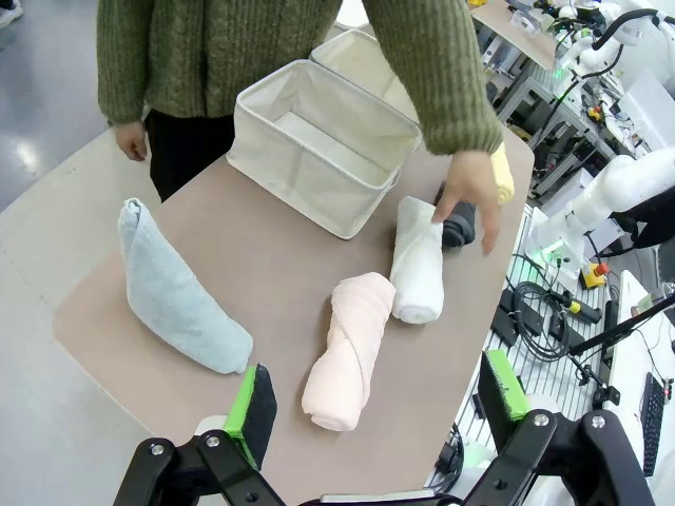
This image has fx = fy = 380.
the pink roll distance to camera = 49.0 centimeters
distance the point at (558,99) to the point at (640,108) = 97.9 centimeters
